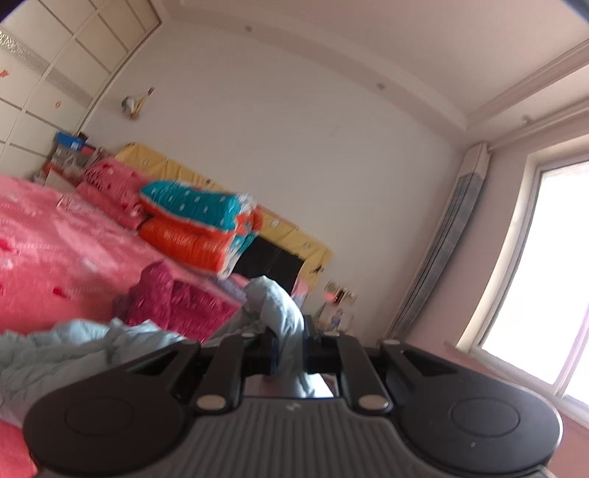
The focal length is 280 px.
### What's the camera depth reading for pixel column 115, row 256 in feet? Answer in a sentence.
The camera sees pixel column 115, row 256 at a depth of 3.1 ft.

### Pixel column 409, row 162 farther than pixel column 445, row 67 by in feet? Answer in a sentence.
Taking pixel column 445, row 67 as the reference, pixel column 409, row 162 is farther away by 1.9 ft.

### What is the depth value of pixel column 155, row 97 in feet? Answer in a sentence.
Seen from the camera, pixel column 155, row 97 lies at a depth of 6.1 ft.

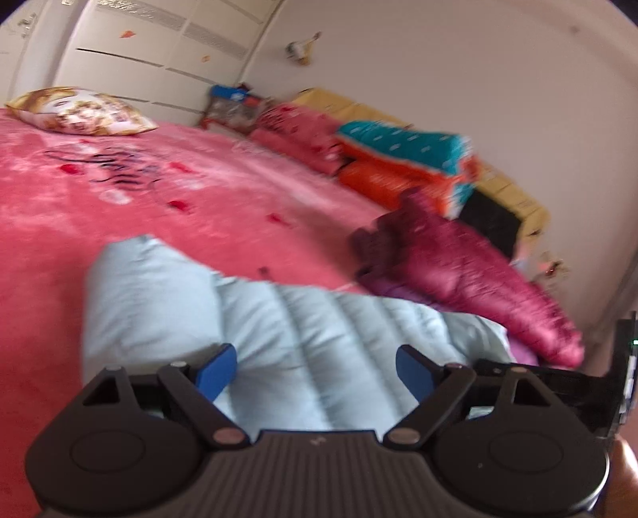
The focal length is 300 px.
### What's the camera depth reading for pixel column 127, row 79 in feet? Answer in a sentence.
The camera sees pixel column 127, row 79 at a depth of 4.4 ft.

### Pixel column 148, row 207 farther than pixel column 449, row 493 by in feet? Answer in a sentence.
Taking pixel column 449, row 493 as the reference, pixel column 148, row 207 is farther away by 0.9 ft.

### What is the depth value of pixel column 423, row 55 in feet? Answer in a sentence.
Seen from the camera, pixel column 423, row 55 lies at a depth of 4.9 ft.

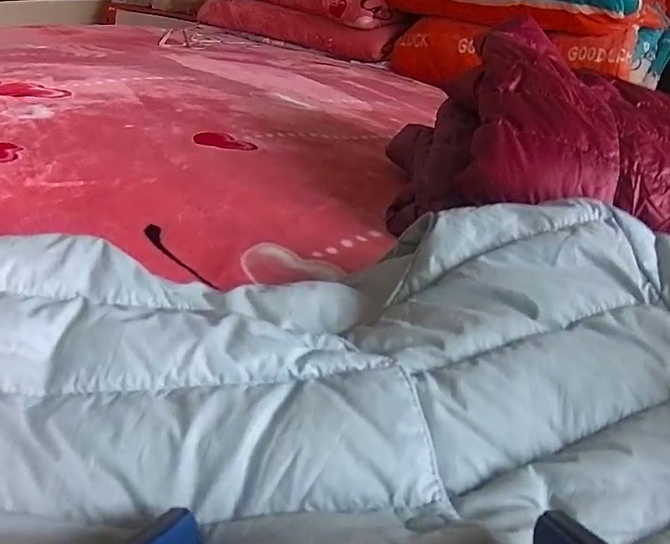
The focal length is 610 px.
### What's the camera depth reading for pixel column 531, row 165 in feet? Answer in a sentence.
The camera sees pixel column 531, row 165 at a depth of 1.1 ft.

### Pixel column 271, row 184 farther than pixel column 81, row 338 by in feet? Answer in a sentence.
Taking pixel column 81, row 338 as the reference, pixel column 271, row 184 is farther away by 0.8 ft.

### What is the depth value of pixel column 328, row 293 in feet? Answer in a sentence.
Seen from the camera, pixel column 328, row 293 lies at a depth of 0.8 ft.

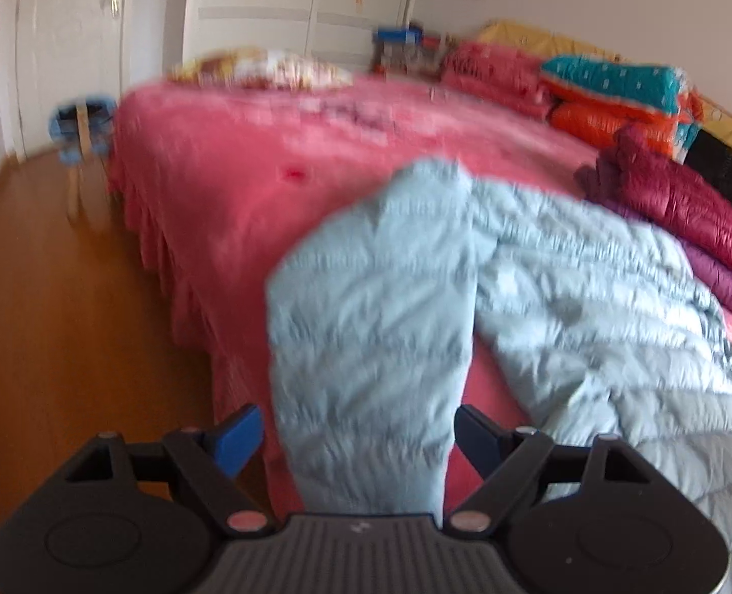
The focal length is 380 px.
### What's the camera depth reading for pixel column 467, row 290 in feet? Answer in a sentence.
The camera sees pixel column 467, row 290 at a depth of 0.7 ft.

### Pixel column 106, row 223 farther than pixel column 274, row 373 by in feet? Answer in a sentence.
Taking pixel column 274, row 373 as the reference, pixel column 106, row 223 is farther away by 2.8 ft.

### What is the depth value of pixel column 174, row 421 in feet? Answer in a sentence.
Seen from the camera, pixel column 174, row 421 lies at a depth of 2.0 ft.

